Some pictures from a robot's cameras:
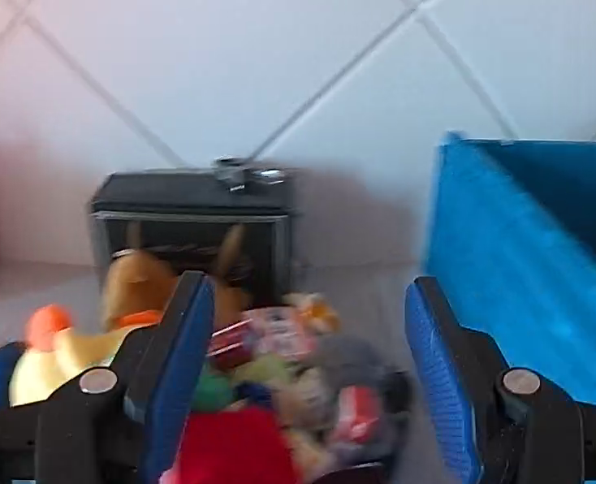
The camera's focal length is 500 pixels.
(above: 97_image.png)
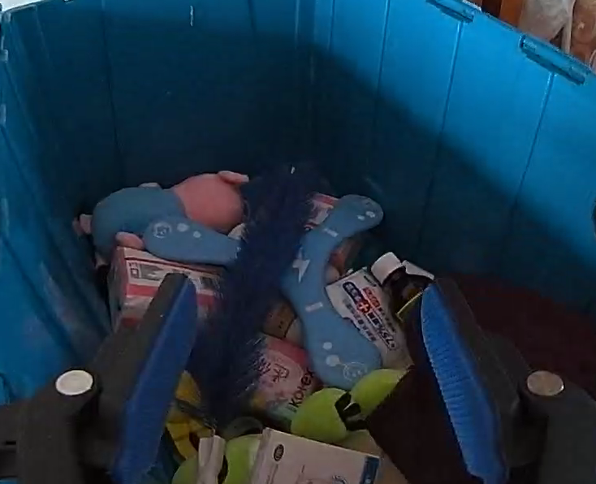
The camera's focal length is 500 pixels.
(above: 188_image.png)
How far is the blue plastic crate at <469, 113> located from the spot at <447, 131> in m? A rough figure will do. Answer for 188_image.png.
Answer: 0.04
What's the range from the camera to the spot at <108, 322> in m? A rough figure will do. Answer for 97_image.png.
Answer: 0.58
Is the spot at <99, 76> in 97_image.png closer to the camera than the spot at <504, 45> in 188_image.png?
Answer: no
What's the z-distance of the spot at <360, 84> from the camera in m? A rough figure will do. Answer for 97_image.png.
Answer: 0.69
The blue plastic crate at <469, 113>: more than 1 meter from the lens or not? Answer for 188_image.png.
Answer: no
